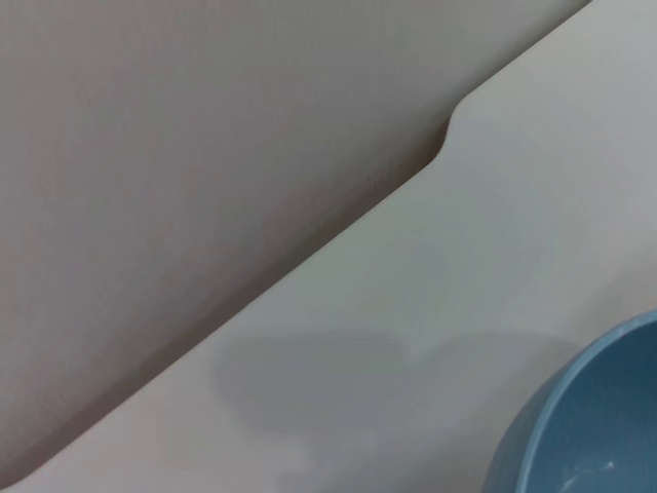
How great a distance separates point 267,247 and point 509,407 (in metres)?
0.171

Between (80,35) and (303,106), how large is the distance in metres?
0.133

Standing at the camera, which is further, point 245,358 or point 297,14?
point 245,358

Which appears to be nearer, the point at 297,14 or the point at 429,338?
the point at 297,14

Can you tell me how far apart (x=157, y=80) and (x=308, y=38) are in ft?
0.270

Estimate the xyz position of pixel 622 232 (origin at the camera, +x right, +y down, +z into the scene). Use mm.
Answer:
(177, -10, 371)

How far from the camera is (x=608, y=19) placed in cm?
46.6

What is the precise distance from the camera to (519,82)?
1.438 feet

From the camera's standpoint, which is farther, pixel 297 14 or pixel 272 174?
pixel 272 174

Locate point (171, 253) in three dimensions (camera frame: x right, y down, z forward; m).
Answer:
(-0.080, 0.002, 0.336)

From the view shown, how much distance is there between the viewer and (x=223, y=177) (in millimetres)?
325

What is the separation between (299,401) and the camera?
0.334 meters

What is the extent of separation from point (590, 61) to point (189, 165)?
0.305m

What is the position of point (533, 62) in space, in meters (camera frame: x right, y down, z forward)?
(0.150, -0.133, 0.448)

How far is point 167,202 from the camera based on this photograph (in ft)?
1.015

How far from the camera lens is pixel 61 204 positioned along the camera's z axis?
0.266 m

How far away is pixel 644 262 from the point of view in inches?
14.14

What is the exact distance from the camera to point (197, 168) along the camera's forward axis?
12.16 inches

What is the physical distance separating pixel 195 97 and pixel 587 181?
250mm

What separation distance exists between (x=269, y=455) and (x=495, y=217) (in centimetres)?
19.3

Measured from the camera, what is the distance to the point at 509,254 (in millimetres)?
370
